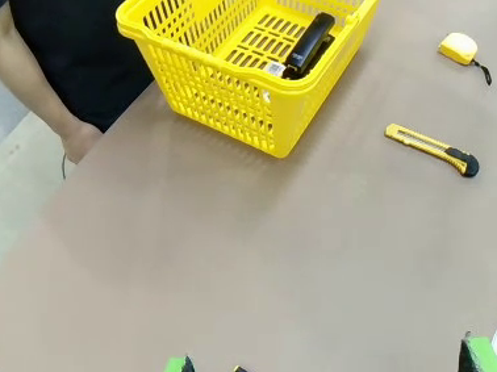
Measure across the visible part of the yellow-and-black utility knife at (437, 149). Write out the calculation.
Actual span ≈ 14.4 cm
Edge pixels: (389, 125), (478, 170)
Apparent span = sqrt((478 - 389)^2 + (170 - 125)^2) = 100 px
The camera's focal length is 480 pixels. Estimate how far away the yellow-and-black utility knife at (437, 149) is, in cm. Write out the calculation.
Distance from the camera = focal length * actual span / apparent span = 480 * 14.4 / 100 = 69.1 cm
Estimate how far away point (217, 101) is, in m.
0.562
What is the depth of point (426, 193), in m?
0.632
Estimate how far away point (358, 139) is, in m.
0.665
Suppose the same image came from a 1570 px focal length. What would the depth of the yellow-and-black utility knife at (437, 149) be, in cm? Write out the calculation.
Distance from the camera = focal length * actual span / apparent span = 1570 * 14.4 / 100 = 226.1 cm
